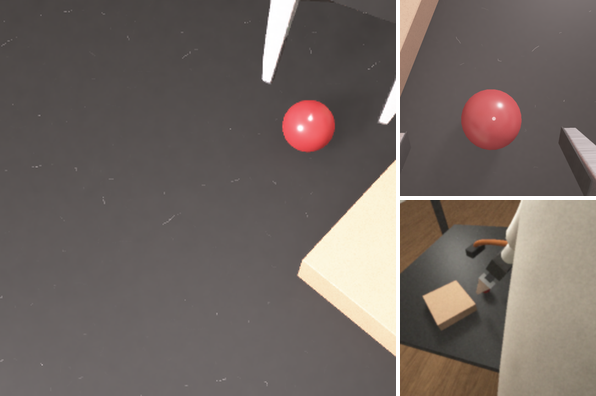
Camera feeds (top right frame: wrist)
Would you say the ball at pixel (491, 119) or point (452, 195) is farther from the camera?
Point (452, 195).
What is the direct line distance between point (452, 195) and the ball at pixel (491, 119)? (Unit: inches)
3.0 in.
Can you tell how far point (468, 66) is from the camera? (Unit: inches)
7.1 in.
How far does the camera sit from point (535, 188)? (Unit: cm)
17.5 cm.
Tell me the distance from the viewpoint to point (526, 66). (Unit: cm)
18.6 cm.
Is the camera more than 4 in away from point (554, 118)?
Yes.
